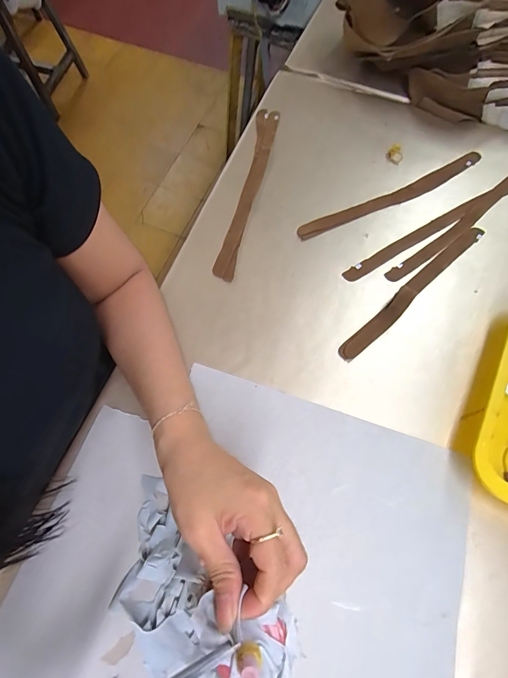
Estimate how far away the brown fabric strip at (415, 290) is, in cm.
44.3
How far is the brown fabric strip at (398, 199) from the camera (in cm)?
50.5
